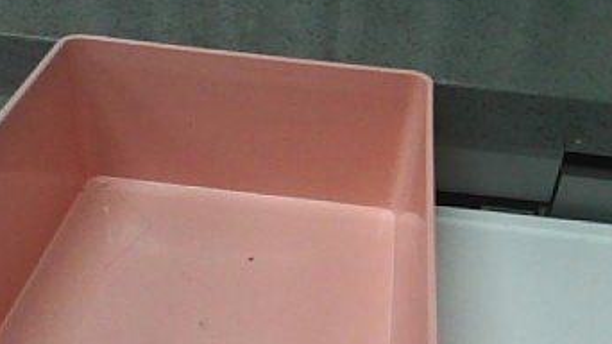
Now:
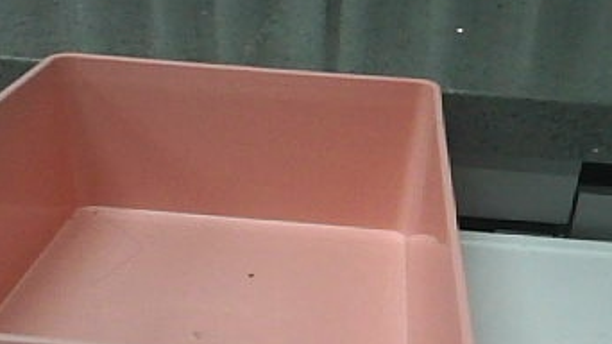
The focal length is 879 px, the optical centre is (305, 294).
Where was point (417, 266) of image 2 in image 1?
[403, 263]
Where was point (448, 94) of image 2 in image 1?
[440, 85]
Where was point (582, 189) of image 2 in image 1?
[565, 171]
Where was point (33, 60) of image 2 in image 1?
[44, 38]
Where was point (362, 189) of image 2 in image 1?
[357, 170]
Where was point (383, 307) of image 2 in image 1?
[371, 294]
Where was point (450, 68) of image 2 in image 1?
[445, 49]
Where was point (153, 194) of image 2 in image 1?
[159, 168]
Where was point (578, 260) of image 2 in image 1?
[555, 243]
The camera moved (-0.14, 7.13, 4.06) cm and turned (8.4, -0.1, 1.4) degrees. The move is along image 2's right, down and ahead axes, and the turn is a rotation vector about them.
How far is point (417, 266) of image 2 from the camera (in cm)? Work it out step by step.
Same point in image 1: (403, 263)
Lens distortion: small
Without the rotation = (403, 263) rotated by (-8.4, 0.1, -1.4) degrees = (406, 390)
Parallax in y = 390 - 266 = 124 px
Pixels from centre = 390 - 294 = 96 px
Depth = (focal length × move down - pixels from centre × move ahead) / parallax = (879 × 7.13 - 96 × 4.06) / 124 = (6267.27 - 389.76) / 124 = 5877.51 / 124 = 47.4 cm
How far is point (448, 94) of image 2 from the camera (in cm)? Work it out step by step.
Same point in image 1: (440, 85)
Lens distortion: small
Without the rotation = (440, 85) rotated by (-8.4, 0.1, -1.4) degrees = (435, 214)
Parallax in y = 214 - 94 = 120 px
Pixels from centre = 214 - 294 = -80 px
Depth = (focal length × move down - pixels from centre × move ahead) / parallax = (879 × 7.13 - (-80) × 4.06) / 120 = (6267.27 - (-324.8)) / 120 = 6592.07 / 120 = 54.9 cm
